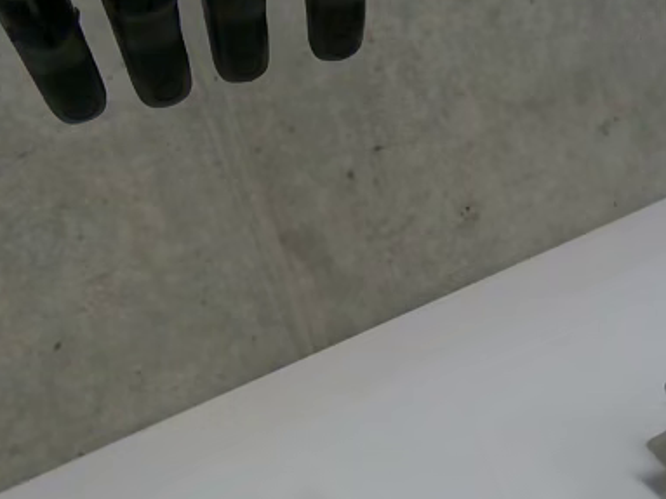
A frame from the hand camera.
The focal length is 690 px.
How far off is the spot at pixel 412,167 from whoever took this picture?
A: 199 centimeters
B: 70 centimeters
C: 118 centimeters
B
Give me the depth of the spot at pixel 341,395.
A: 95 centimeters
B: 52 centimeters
B
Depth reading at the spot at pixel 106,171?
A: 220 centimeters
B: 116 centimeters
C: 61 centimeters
C
